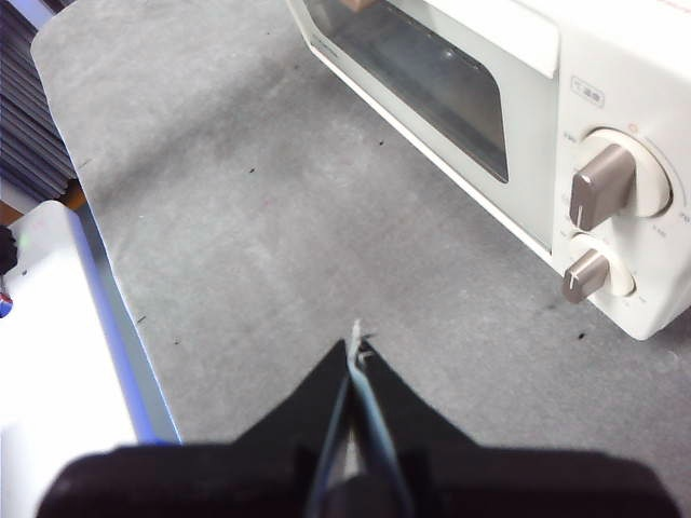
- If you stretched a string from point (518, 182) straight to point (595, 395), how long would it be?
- 0.131 metres
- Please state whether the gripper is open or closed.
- The gripper appears to be closed, with its finger tips meeting.
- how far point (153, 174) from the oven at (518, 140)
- 0.378 metres
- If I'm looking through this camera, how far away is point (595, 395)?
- 0.280 metres
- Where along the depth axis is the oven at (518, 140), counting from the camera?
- 0.222 metres
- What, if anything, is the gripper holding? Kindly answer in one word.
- Nothing
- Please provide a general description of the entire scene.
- A white toaster oven with a glass door and two brownish-grey knobs stands on a grey surface marked with a few small dark specks. On the left, beyond the edge of that surface, there is a white object or surface with a blue edge. Dark parts of the gripper are visible at the bottom of the view.
